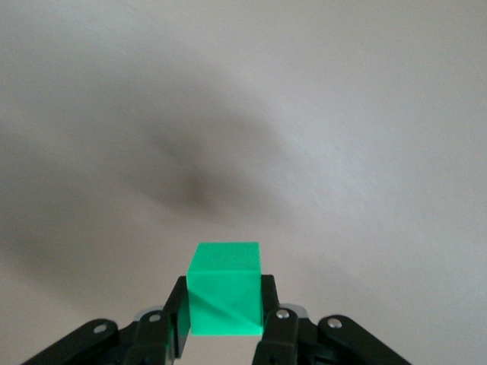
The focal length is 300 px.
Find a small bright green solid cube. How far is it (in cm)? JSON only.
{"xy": [225, 289], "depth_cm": 13.4}
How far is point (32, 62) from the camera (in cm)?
26.7
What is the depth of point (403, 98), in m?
0.259
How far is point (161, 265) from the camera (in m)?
0.297
